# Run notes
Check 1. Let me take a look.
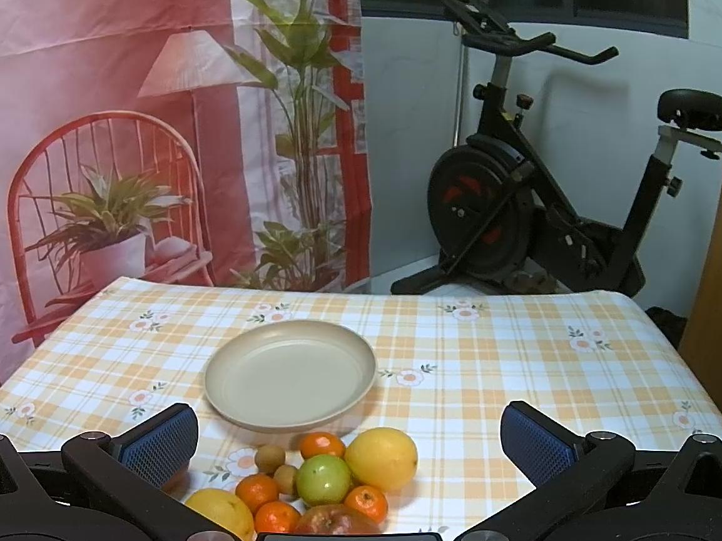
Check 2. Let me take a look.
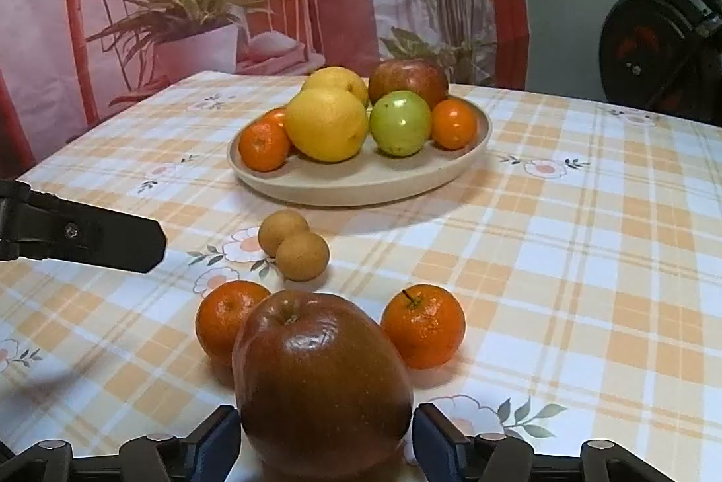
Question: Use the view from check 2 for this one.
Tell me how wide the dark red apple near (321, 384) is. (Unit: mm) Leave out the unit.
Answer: 53

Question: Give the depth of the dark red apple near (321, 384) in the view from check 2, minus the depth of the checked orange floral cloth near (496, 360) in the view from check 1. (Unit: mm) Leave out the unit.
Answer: -424

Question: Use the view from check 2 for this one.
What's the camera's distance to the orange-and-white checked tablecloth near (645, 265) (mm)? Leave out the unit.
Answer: 230

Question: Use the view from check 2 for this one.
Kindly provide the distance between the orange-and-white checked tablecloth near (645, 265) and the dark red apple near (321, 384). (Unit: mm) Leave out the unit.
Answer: 208

